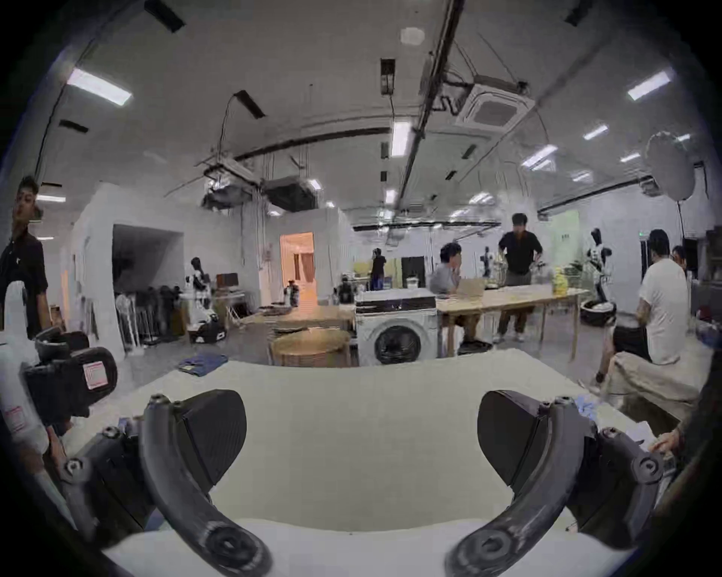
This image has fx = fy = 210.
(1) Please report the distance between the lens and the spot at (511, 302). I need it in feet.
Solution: Around 4.6 ft.
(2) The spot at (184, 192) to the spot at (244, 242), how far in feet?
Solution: Somewhere around 7.9 ft.
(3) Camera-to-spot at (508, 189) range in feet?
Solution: 16.2 ft.
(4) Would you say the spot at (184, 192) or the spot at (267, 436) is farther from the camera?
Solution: The spot at (184, 192) sits farther back.
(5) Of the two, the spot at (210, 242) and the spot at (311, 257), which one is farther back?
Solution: the spot at (311, 257)
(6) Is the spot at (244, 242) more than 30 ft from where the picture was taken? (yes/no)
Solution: No.
